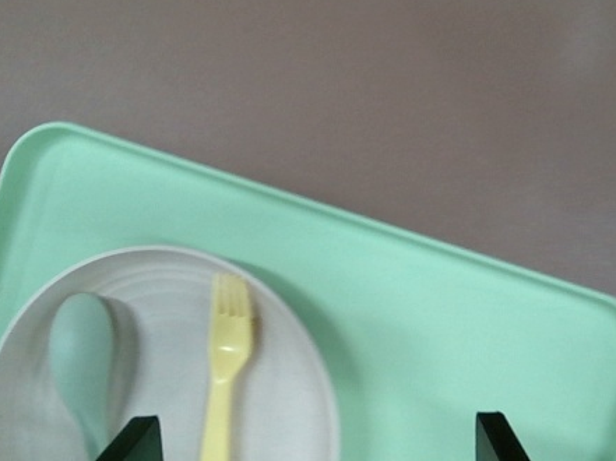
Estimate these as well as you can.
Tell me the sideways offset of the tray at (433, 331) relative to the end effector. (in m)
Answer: 0.055 m right
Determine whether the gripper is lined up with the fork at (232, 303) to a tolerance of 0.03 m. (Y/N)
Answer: N
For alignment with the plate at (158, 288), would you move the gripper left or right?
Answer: left
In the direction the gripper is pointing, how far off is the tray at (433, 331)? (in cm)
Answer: about 13.1 cm
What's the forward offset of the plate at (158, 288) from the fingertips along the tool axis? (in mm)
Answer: about 144 mm
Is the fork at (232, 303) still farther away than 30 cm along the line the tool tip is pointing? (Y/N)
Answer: N
